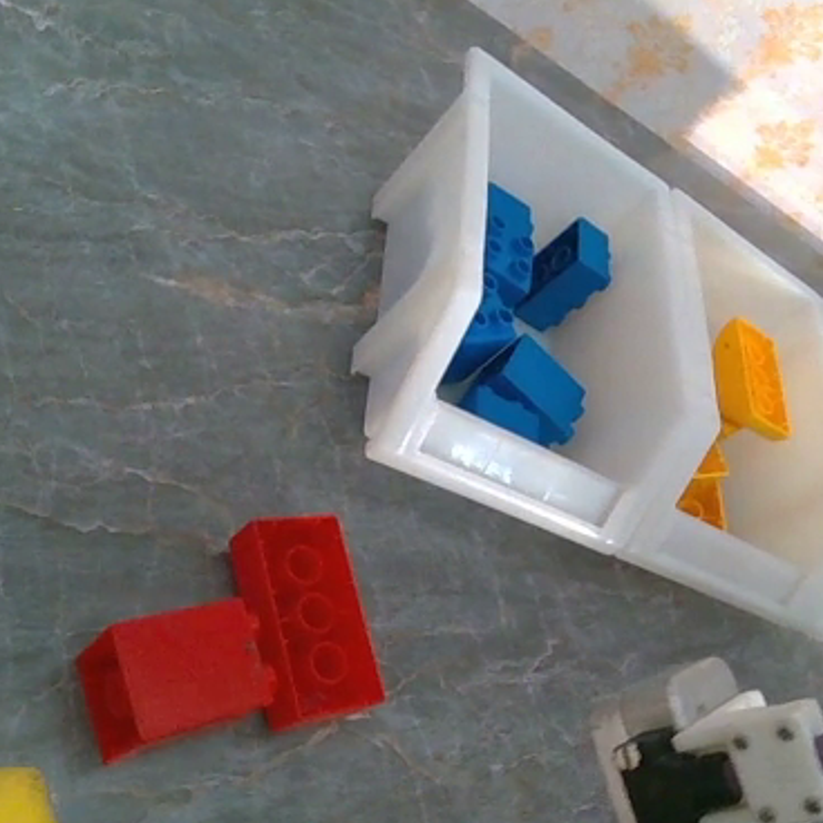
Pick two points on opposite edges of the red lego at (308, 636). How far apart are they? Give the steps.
True size ≈ 6.4 cm
Opposite edges: (280, 519), (328, 717)
Size in the image = sqrt((328 - 280)^2 + (717 - 519)^2) = 204 px
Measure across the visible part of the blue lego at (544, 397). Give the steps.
True size ≈ 4.4 cm
Opposite edges: (488, 367), (578, 416)
Size in the image = sqrt((578 - 488)^2 + (416 - 367)^2) = 102 px
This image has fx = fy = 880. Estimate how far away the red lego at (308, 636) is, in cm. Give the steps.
Distance = focal length * true size / size in the image = 880 * 6.4 / 204 = 27.6 cm
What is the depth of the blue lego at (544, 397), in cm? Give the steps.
Distance = focal length * true size / size in the image = 880 * 4.4 / 102 = 38.0 cm
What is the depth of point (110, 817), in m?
0.23
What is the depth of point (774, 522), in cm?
44.7
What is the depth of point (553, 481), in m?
0.34
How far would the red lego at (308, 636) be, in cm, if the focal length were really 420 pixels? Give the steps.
Distance = focal length * true size / size in the image = 420 * 6.4 / 204 = 13.2 cm
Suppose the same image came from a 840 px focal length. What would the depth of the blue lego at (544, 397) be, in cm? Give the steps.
Distance = focal length * true size / size in the image = 840 * 4.4 / 102 = 36.2 cm
